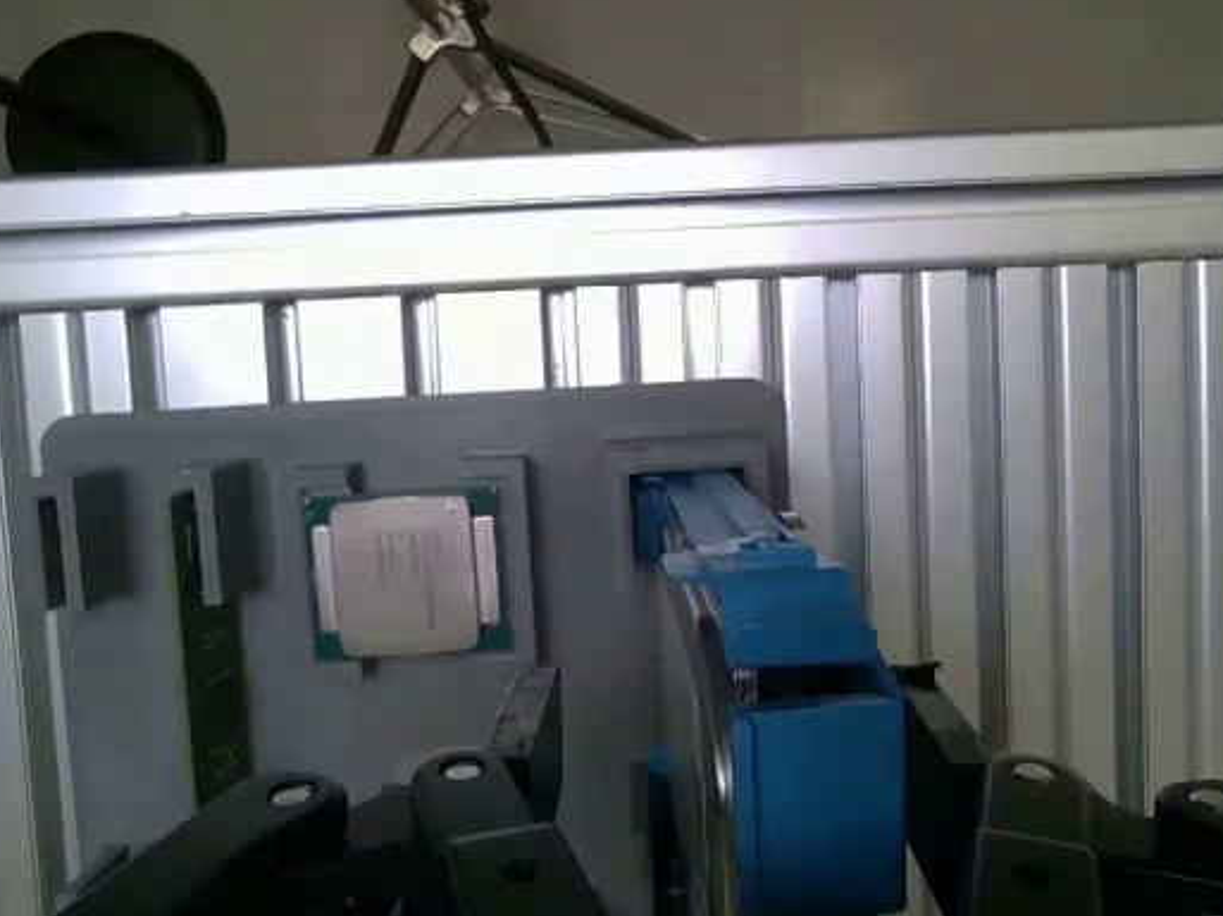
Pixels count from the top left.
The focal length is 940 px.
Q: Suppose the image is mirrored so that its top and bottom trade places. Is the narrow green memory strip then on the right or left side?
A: Left.
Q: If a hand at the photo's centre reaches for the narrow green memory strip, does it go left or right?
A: Left.
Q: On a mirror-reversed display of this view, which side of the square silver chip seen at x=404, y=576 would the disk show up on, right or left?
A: Left.
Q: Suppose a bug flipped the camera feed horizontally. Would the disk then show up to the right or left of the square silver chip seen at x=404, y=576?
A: Left.
